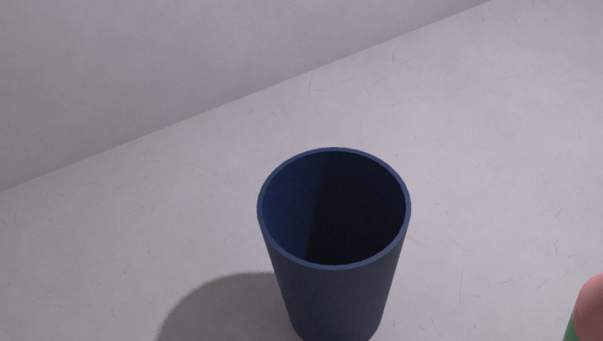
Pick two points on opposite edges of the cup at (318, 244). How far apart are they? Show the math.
Actual size ≈ 7.6 cm
Endpoints: (265, 244), (402, 244)
Size in the image = 402 − 265 = 137 px
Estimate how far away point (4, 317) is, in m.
0.633
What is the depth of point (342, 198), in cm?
59.2
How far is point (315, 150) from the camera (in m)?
0.566
